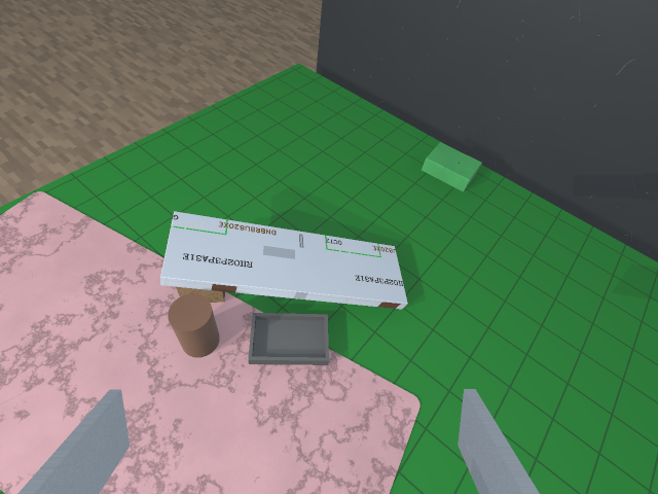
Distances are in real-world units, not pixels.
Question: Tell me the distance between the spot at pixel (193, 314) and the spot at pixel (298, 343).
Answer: 10.3 cm

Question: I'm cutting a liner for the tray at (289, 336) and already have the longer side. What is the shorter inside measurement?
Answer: 4.1 cm

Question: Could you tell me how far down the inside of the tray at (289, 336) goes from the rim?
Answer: 0.8 cm

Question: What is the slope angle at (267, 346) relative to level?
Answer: 0 degrees

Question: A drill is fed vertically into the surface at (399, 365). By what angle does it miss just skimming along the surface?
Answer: 90 degrees

